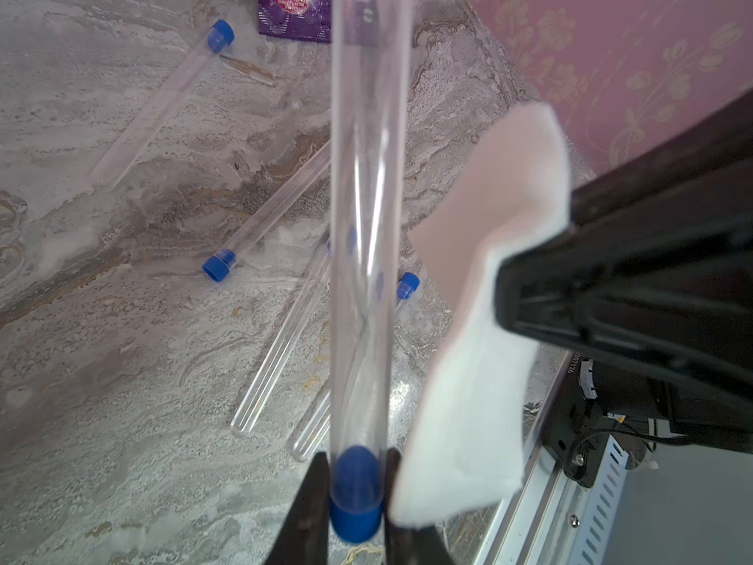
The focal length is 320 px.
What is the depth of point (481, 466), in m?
0.068
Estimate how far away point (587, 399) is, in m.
0.332
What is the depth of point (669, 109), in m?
0.419
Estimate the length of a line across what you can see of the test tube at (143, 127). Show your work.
Real size: about 15.8 cm
Opposite edges: (95, 188), (228, 24)
Apparent size = sqrt((228 - 95)^2 + (188 - 24)^2) = 211 px
